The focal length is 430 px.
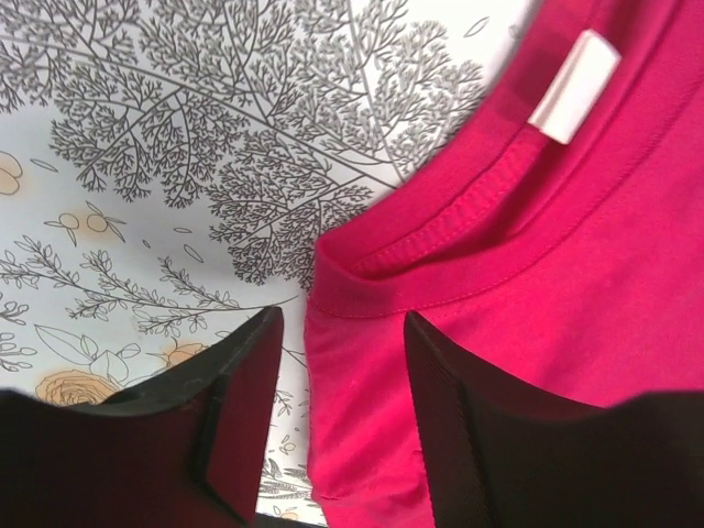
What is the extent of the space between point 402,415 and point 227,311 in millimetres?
90

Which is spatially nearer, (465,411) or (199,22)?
(465,411)

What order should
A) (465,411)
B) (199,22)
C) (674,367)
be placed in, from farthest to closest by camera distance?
1. (674,367)
2. (199,22)
3. (465,411)

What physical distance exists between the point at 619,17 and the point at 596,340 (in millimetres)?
126

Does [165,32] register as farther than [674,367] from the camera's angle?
No

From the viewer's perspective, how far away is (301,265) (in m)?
0.161

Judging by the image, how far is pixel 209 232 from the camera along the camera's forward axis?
0.496 ft

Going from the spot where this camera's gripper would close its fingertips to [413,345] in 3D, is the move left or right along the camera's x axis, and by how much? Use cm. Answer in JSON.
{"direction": "right", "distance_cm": 2.1}

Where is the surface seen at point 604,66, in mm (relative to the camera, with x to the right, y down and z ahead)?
(75, -58, 122)

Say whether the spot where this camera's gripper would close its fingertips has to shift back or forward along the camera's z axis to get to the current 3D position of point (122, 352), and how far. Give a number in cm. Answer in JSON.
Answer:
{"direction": "forward", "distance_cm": 2.8}

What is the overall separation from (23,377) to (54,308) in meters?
0.044

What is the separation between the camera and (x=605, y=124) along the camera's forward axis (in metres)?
0.135

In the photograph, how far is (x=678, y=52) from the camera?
0.128 m

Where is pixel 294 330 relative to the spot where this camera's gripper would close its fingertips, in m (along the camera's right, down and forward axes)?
(-0.019, 0.008, 0.028)

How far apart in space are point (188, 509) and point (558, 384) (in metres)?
0.183

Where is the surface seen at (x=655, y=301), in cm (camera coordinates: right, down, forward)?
(12.9, 1.4, 17.6)

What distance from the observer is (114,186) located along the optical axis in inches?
5.51

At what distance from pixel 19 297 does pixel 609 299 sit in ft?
0.760

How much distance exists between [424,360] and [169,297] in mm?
104

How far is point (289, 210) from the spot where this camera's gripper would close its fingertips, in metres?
0.041

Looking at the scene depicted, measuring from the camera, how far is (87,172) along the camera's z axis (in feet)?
0.449

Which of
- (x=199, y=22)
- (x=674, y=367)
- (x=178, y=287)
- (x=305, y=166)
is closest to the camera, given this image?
(x=199, y=22)

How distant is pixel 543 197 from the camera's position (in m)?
0.147

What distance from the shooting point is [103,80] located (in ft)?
0.405

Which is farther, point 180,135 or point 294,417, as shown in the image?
point 294,417

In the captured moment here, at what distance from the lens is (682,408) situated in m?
0.032

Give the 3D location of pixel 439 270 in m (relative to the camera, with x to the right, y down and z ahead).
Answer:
(0.035, 0.001, 0.160)
